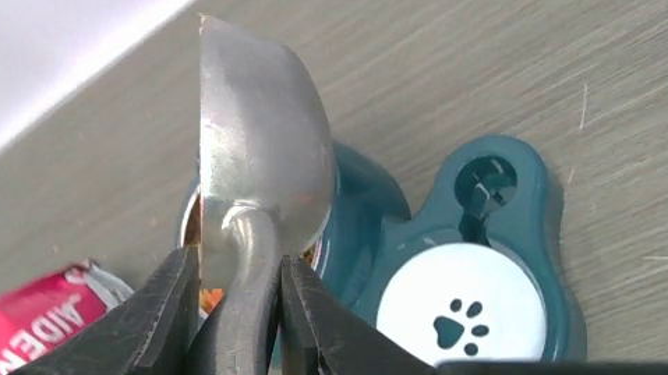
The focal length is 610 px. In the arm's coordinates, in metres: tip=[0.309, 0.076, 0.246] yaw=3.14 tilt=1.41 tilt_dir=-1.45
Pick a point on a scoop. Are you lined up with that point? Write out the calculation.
Scoop: at (267, 147)
Spot straight below the gripper: (235, 269)
Offset right in the picture ≈ 0.007 m
Offset up in the picture ≈ 0.035 m
Picture right, in the arm's axes = (cos(yaw), sin(yaw)) = (cos(3.14), sin(3.14)) = (-1.000, 0.002)
Picture up, in the arm's axes = (-sin(yaw), cos(yaw)) = (-0.002, -1.000)
Move = offset right × picture right + offset up × picture up = 0.007 × (-1.000, 0.002) + 0.035 × (-0.002, -1.000) = (-0.007, -0.035) m
New position = tip + move = (0.309, 0.076) + (-0.007, -0.035) = (0.302, 0.041) m
Length of the move = √((-0.007)² + (-0.035)²) = 0.036 m
Lined up (within 0.02 m)? 0.036 ≥ 0.02, so no
